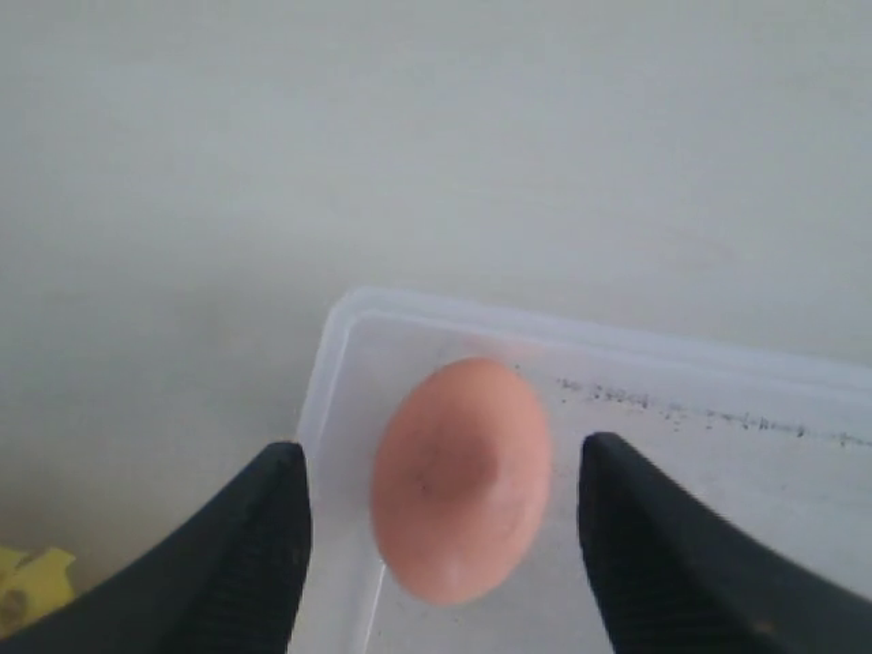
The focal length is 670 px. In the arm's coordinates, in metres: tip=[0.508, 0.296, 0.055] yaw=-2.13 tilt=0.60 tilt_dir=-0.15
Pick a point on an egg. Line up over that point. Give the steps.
Egg: at (463, 477)
Where the gripper would land: (472, 479)
Gap right in the picture ≈ -0.002 m
Gap up in the picture ≈ 0.000 m
Picture right, in the arm's axes = (cos(yaw), sin(yaw)) = (cos(-2.13), sin(-2.13)) = (-0.531, -0.848)
Picture up, in the arm's axes = (-sin(yaw), cos(yaw)) = (0.848, -0.531)
Move = gap right × picture right + gap up × picture up = -0.002 × (-0.531, -0.848) + 0.000 × (0.848, -0.531) = (0.001, 0.002) m
New position = tip + move = (0.508, 0.296) + (0.001, 0.002) = (0.509, 0.298) m
Distance to move = √(0.001² + 0.002²) = 0.002 m
Lined up before the move (within 0.02 m)? 0.002 < 0.02, so yes
